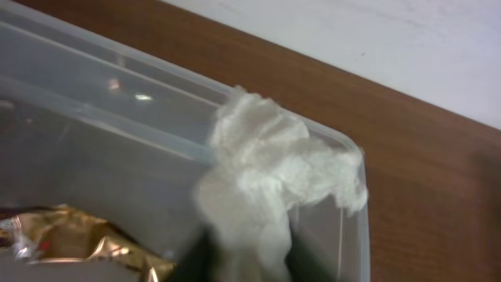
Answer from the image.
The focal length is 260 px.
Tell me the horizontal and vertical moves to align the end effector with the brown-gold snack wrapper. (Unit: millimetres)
136 mm left / 64 mm down
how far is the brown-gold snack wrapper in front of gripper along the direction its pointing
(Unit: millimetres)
59 mm
